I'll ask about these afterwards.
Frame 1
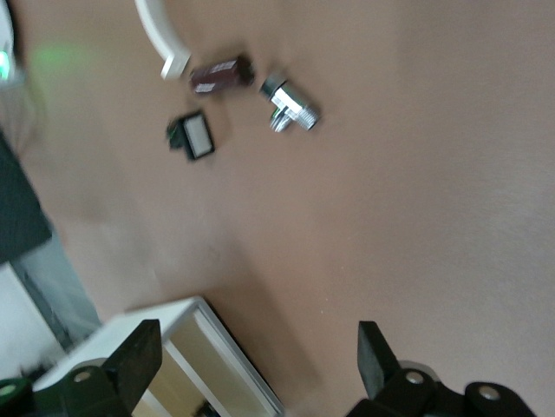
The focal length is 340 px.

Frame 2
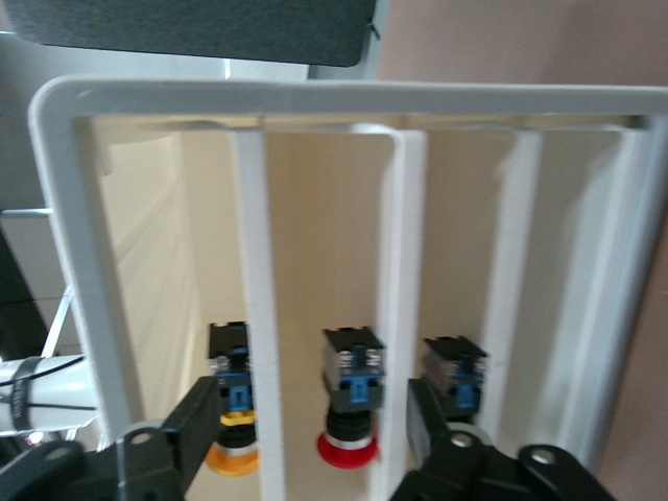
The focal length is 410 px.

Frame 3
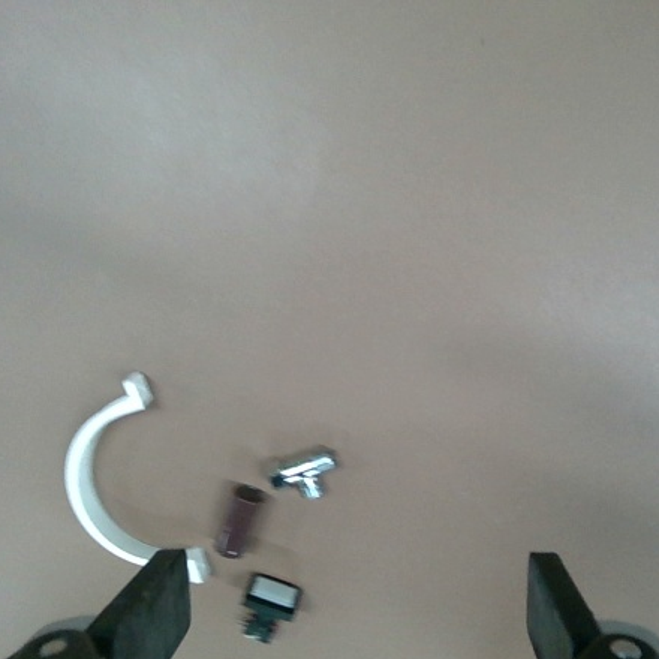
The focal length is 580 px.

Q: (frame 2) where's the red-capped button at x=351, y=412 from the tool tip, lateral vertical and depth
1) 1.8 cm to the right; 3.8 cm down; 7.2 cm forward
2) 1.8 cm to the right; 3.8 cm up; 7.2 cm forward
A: 1)
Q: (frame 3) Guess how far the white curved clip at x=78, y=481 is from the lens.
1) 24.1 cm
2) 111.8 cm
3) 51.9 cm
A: 3)
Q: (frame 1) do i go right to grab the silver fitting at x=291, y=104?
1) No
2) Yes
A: 2)
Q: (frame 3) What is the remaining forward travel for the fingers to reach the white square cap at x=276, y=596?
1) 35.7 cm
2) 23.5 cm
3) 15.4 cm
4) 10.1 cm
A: 1)
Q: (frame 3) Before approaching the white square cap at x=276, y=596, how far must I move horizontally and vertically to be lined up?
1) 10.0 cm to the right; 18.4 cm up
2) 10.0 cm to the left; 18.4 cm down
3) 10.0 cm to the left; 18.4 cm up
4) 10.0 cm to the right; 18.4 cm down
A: 2)
